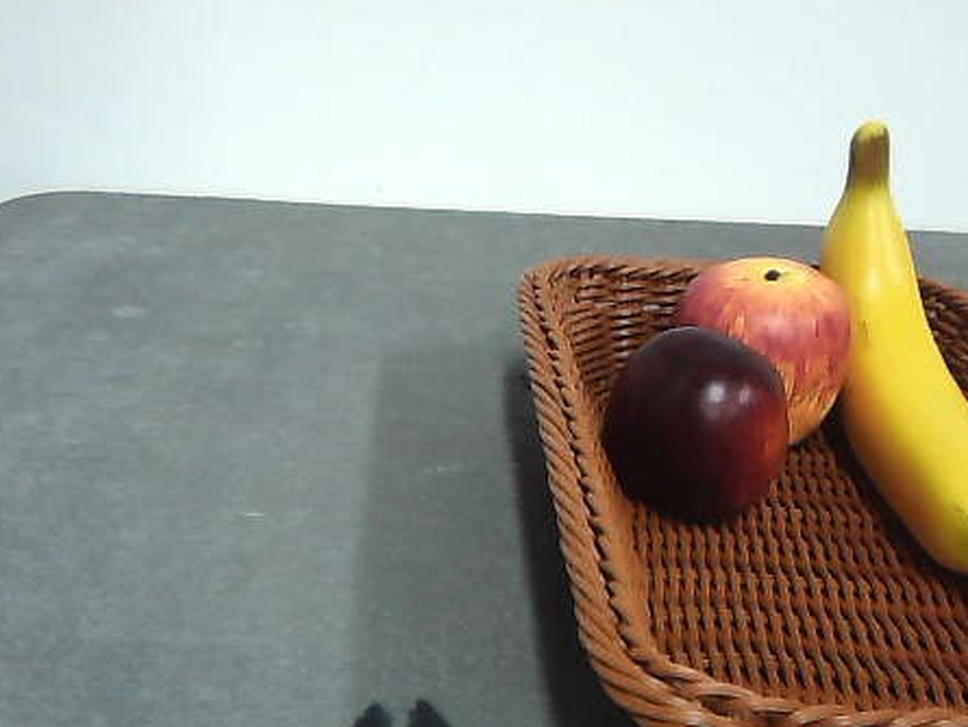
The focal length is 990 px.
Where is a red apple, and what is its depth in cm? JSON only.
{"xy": [771, 323], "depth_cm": 36.3}
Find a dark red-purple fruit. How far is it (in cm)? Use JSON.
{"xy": [695, 423], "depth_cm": 32.8}
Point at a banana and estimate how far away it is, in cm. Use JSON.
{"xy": [919, 397], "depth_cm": 36.0}
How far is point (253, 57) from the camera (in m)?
0.64
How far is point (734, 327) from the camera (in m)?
0.37
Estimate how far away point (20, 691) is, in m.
0.28
